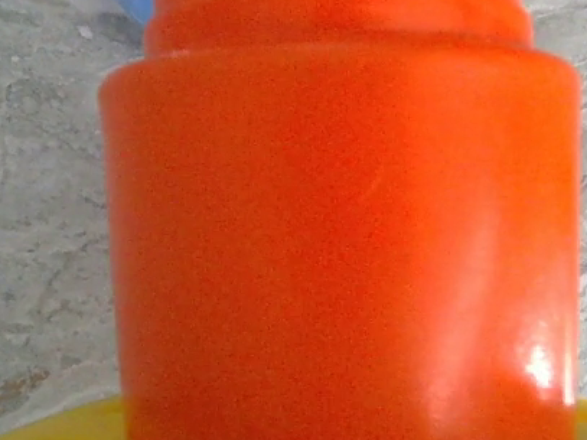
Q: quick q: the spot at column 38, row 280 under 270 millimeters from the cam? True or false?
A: True
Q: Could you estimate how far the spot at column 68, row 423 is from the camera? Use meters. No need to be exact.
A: Roughly 0.08 meters from the viewpoint.
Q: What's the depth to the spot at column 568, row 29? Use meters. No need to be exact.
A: Around 0.17 meters.
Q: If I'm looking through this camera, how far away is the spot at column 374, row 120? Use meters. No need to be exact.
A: About 0.05 meters.
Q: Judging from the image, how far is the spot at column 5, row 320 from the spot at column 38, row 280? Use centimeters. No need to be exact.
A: roughly 1 centimeter
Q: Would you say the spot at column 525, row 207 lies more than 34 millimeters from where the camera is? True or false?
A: True
